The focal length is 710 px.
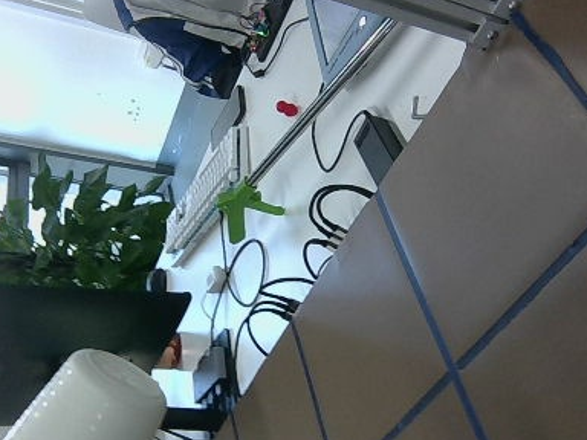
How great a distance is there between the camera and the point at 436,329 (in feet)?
2.212

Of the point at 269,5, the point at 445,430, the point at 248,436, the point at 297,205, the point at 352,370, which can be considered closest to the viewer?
the point at 445,430

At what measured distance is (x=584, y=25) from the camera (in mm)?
560

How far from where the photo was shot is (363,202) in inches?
36.82

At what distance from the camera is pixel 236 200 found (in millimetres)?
1121

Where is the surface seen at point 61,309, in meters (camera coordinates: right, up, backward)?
(-0.348, -0.134, -1.060)

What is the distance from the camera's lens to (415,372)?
2.274 ft

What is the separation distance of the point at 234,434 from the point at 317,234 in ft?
1.084

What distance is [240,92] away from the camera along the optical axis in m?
1.426

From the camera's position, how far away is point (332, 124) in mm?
1061

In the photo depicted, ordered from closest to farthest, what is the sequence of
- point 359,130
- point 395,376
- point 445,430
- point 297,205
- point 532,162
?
point 532,162 → point 445,430 → point 395,376 → point 359,130 → point 297,205

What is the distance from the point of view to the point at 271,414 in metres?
0.965

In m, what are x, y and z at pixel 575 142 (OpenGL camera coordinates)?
(0.217, 0.059, -0.554)

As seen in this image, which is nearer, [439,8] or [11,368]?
[439,8]

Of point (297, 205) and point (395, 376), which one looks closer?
point (395, 376)

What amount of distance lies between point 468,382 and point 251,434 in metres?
0.477

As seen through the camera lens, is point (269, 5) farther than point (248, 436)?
Yes

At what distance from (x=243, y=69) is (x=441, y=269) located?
0.882m

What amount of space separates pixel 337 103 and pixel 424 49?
21.1 centimetres

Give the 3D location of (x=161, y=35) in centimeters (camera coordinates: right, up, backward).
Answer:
(-29.0, 40.3, -157.3)

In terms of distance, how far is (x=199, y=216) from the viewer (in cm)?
147.4

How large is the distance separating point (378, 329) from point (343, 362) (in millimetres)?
80

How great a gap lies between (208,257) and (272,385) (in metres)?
0.552
